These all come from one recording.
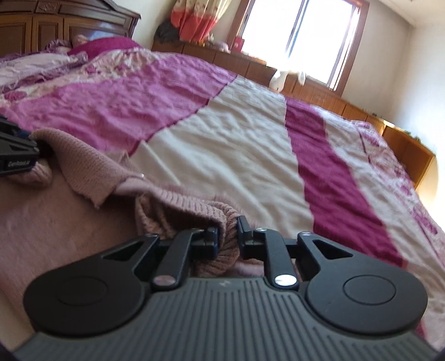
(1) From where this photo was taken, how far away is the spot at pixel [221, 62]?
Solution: 203 cm
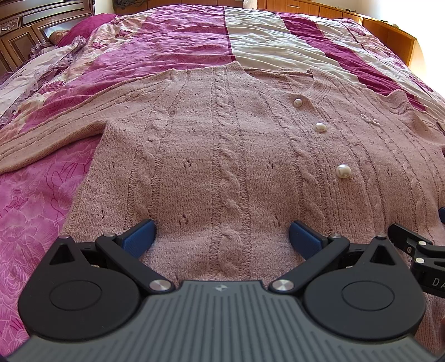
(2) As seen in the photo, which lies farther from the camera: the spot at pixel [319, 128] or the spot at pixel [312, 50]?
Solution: the spot at pixel [312, 50]
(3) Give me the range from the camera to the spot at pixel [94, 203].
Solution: 14 cm
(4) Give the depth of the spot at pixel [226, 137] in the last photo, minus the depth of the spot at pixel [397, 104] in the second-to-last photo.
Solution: -172 cm
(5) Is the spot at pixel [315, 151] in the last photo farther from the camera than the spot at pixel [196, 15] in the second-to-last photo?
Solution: no
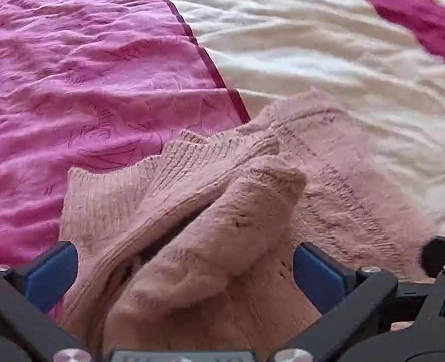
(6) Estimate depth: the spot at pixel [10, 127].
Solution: 34 cm
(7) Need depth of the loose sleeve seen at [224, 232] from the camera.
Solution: 15 cm
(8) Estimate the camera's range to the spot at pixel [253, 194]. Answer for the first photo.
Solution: 29 cm
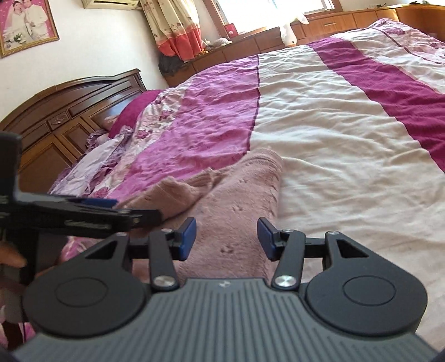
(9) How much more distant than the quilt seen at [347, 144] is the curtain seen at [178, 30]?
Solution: 174 cm
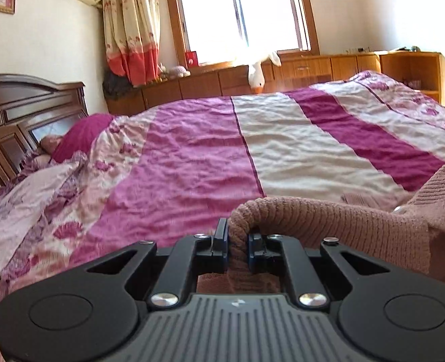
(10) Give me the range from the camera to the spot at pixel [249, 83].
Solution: 220 cm
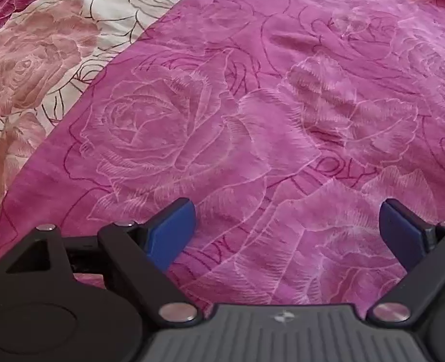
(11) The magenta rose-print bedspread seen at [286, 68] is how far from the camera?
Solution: 23 cm
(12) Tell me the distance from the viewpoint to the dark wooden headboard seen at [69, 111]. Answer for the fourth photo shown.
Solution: 112 cm
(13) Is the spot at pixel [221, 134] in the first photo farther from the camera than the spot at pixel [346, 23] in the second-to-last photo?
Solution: no
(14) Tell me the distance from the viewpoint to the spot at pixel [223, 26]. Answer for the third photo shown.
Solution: 45 cm
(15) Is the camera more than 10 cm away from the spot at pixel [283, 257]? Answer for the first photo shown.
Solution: no
